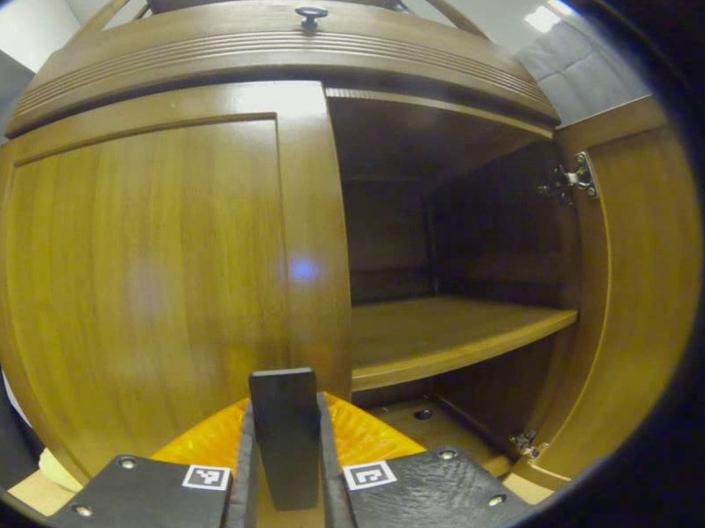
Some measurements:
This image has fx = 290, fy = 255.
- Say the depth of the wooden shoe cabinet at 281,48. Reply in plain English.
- It's roughly 136 mm from the lens.
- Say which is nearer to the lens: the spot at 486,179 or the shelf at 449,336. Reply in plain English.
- The shelf at 449,336 is closest.
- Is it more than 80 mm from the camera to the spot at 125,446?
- Yes
